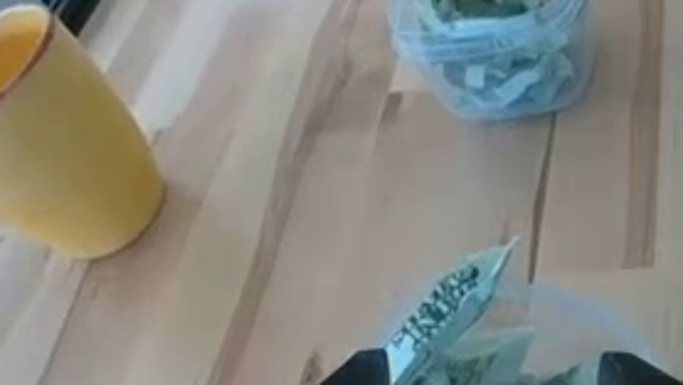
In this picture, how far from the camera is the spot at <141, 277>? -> From where the picture was taken, the spot at <141, 277> is about 39.0 centimeters away.
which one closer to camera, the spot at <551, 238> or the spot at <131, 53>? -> In this photo, of the spot at <551, 238> and the spot at <131, 53>, the one closer to the camera is the spot at <551, 238>.
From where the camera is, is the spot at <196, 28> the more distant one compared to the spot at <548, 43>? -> yep
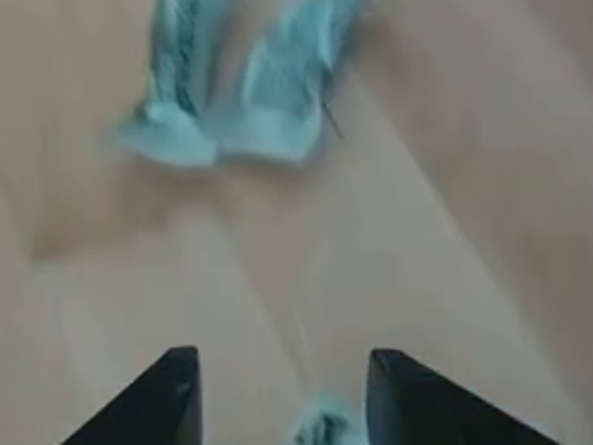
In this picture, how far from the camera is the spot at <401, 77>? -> From where the picture was taken, the spot at <401, 77> is about 18.9 centimeters away.
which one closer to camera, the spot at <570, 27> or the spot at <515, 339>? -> In this photo, of the spot at <570, 27> and the spot at <515, 339>, the one closer to the camera is the spot at <515, 339>.
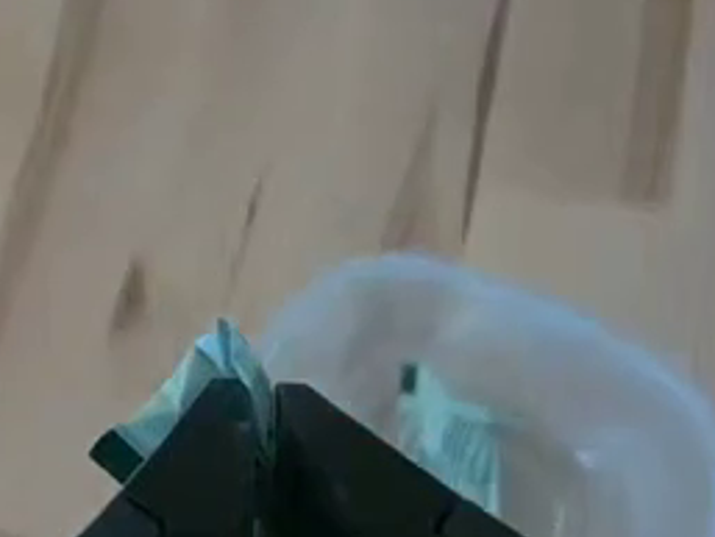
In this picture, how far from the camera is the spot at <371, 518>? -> From where the picture was taken, the spot at <371, 518> is about 7.3 centimeters away.
